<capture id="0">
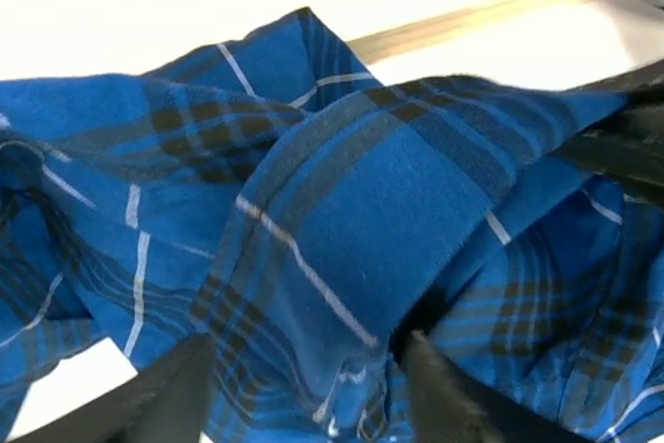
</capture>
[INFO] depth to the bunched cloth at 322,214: 134 millimeters.
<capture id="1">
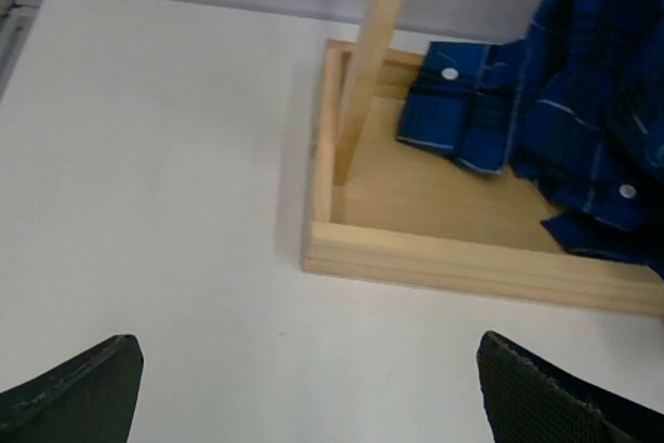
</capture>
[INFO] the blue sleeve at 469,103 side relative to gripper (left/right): Right.
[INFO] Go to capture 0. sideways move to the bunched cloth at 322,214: Right by 4 millimeters.
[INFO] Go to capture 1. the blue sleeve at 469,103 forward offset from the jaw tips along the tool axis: 380 millimeters.
